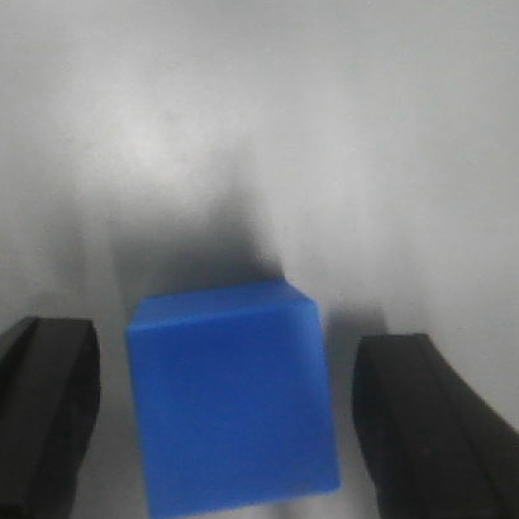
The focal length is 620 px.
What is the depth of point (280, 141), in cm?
15.6
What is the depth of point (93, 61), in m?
0.150
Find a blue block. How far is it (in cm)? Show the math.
Location: (229, 367)
Opposite edges: (137, 411), (326, 385)
Size in the image = √((326 − 137)² + (411 − 385)²) = 191 px
True size ≈ 3.6 cm
Distance from the camera = focal length × true size ÷ size in the image = 620 × 3.6 ÷ 191 = 11.7 cm
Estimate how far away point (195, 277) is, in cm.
15.4
